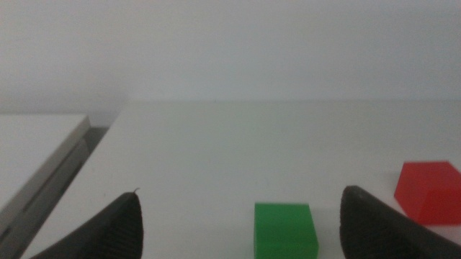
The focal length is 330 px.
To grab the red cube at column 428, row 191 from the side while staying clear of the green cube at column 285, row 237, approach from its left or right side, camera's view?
right
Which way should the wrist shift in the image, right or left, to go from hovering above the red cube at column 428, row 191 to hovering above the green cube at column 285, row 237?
left
